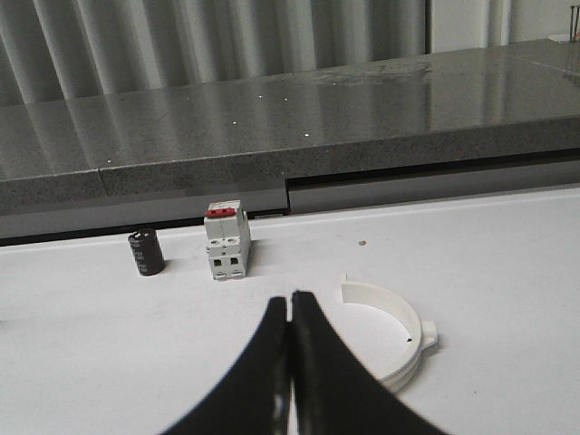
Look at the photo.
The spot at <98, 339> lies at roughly 0.419 metres from the camera.
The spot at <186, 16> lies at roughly 1.043 metres from the camera.
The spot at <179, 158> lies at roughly 0.569 metres from the camera.
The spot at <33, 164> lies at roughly 0.617 metres from the camera.
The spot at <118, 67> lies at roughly 1.097 metres from the camera.
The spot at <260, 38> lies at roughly 1.049 metres from the camera.
